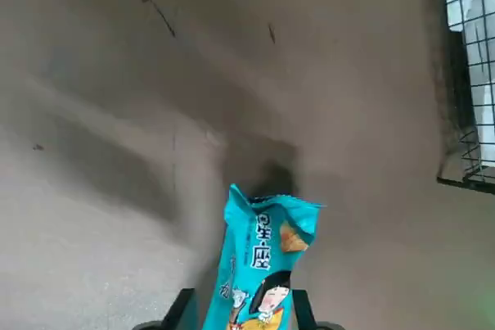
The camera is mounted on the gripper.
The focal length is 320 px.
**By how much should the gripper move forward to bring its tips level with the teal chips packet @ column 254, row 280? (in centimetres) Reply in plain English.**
The along-axis distance from the fingertips to the teal chips packet @ column 254, row 280 works out to 0.6 cm.

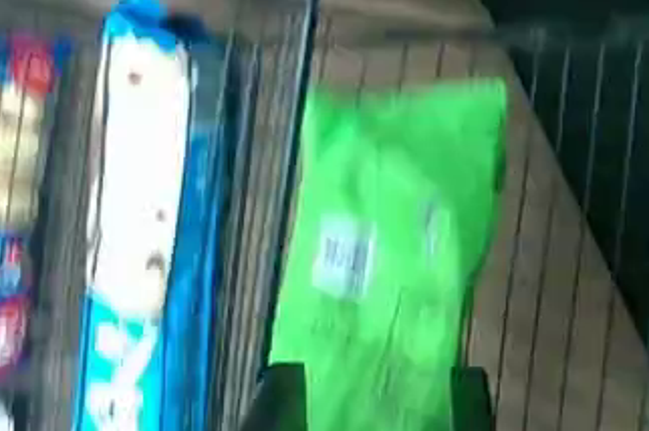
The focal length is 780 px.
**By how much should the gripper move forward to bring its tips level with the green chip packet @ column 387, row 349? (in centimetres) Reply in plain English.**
The along-axis distance from the fingertips to the green chip packet @ column 387, row 349 works out to 2.3 cm.

